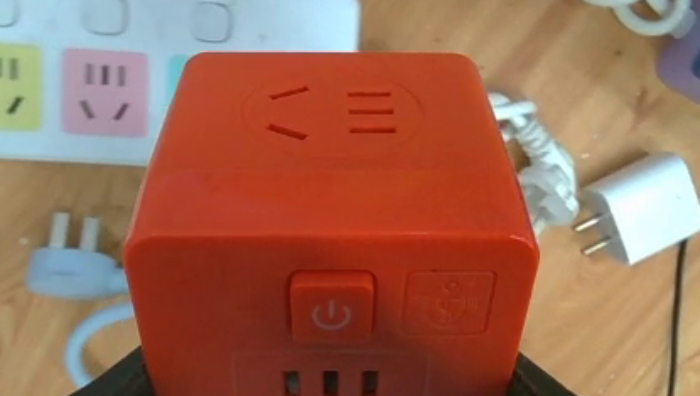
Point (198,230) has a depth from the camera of 10 centimeters.
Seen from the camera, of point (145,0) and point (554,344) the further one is point (554,344).
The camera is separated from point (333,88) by 13 centimeters.
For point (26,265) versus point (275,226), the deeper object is point (26,265).
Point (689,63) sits 34 centimeters from the camera.
